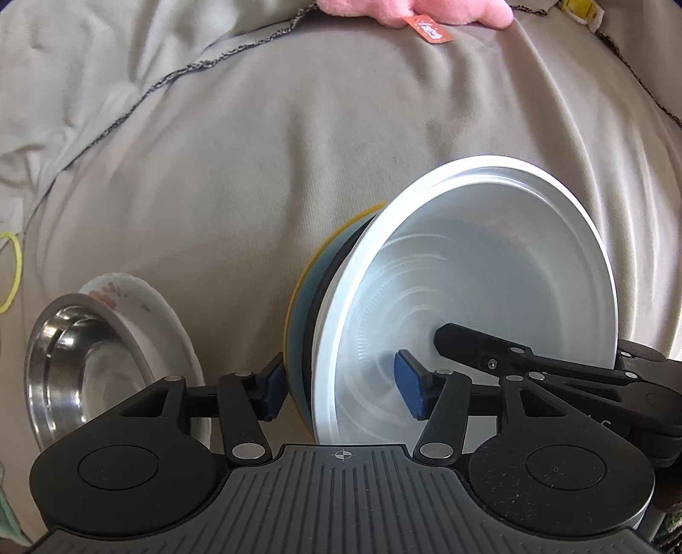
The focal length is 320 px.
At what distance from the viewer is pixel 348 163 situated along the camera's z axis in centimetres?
23.9

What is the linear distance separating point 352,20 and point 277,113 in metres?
0.172

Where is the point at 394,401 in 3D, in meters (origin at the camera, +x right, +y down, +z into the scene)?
(0.025, 0.058, 0.144)

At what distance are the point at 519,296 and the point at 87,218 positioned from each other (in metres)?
0.397

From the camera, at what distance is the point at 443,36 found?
0.258 m

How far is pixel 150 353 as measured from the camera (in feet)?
0.542

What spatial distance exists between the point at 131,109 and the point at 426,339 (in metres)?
0.412

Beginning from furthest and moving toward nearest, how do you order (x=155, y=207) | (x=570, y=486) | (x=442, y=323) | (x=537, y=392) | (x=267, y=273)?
(x=155, y=207), (x=267, y=273), (x=442, y=323), (x=537, y=392), (x=570, y=486)

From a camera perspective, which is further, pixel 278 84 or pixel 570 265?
pixel 278 84

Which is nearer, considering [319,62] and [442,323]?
[442,323]

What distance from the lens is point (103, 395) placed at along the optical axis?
20.3 cm

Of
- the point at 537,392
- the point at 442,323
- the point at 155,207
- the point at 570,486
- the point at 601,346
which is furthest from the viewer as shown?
the point at 155,207

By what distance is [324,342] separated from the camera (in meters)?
0.086

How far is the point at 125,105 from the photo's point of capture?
287 mm

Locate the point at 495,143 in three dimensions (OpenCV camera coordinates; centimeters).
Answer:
(13.1, -11.7, 23.2)

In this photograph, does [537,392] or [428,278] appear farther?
[428,278]

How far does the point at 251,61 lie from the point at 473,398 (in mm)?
366

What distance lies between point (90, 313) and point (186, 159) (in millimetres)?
165

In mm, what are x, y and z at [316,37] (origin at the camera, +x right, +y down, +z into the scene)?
(-29, -273, 280)

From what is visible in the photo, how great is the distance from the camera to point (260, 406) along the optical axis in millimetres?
97

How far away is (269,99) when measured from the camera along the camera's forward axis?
0.262 metres

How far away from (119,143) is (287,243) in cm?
25.7

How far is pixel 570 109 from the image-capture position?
235mm
